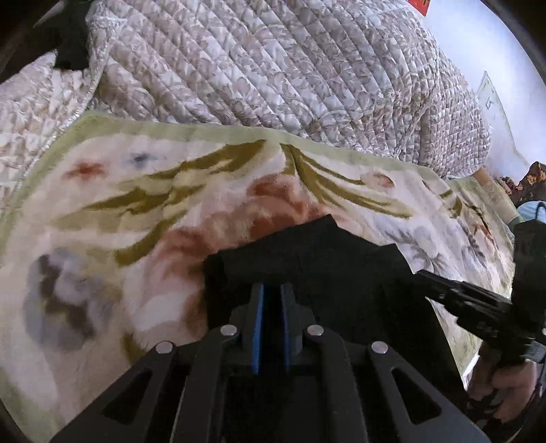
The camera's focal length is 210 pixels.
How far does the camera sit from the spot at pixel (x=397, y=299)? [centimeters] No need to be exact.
Looks like 17 cm.

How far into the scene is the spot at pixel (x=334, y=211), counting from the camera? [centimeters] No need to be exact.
It's 25 cm away.

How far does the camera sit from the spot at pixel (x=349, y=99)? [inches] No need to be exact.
The depth is 14 in.

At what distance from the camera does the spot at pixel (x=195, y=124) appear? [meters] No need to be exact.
Its depth is about 0.32 m.

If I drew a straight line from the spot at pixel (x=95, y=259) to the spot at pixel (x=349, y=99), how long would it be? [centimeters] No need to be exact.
They're about 50 cm apart.

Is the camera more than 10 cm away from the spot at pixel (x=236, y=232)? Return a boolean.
True

